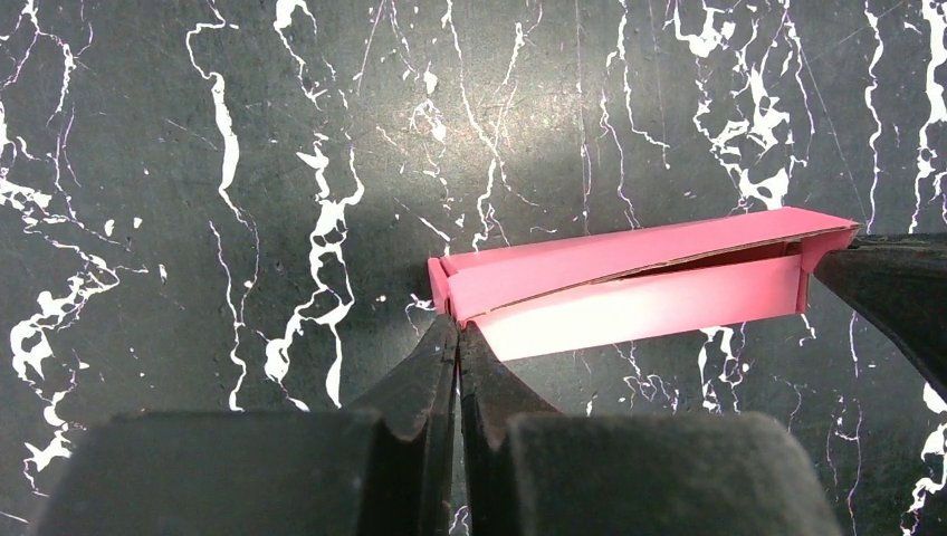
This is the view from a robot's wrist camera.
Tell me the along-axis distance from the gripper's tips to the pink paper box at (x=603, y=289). Approximately 0.012 meters.
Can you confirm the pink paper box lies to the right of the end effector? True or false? True.
